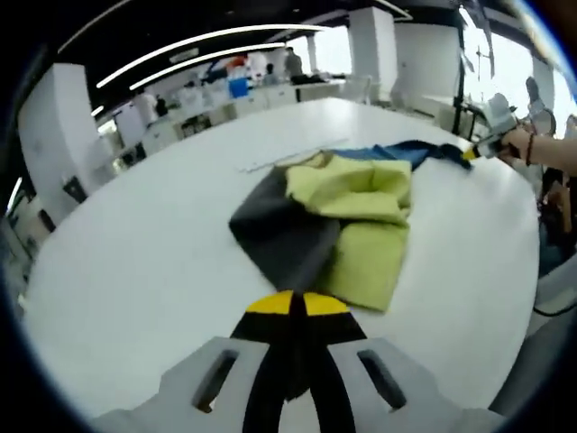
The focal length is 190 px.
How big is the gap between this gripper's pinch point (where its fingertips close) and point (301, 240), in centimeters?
9.3

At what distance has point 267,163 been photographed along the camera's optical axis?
0.426 meters

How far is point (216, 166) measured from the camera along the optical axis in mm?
457

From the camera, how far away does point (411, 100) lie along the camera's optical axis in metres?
3.482

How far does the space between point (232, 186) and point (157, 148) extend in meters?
2.007

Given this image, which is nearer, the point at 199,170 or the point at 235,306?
the point at 235,306

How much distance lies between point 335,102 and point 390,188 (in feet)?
2.885

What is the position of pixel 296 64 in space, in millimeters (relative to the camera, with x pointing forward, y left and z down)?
(3595, -3, -3551)

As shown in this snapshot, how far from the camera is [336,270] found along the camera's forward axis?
0.655ft

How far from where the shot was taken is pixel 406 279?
0.184m

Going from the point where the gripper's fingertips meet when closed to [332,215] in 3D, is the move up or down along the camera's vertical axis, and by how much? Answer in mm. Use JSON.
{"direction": "up", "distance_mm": 48}

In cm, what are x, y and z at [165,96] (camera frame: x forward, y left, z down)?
(402.5, 398.4, -356.8)

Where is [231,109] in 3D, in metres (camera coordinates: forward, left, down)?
(2.128, 0.837, -1.336)

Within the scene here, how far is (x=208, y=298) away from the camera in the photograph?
19.7cm

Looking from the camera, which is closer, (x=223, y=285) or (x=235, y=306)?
(x=235, y=306)

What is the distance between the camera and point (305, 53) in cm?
442.8

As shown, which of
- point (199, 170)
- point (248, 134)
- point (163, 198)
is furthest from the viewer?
point (248, 134)

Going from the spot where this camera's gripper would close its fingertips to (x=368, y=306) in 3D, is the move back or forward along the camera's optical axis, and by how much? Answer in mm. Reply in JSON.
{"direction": "forward", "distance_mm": 45}

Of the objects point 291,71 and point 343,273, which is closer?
point 343,273

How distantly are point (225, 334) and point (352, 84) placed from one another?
2.766m

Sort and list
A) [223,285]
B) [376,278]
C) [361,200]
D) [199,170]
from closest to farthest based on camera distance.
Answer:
[376,278], [223,285], [361,200], [199,170]

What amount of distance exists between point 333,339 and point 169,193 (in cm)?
47.7

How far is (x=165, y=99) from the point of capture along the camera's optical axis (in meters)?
4.072

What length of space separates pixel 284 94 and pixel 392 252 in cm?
247.9

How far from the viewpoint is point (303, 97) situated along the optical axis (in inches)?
131.38

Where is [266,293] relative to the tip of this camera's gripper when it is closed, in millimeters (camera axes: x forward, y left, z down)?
(75, 30, 39)

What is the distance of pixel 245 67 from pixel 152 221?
21.281 feet
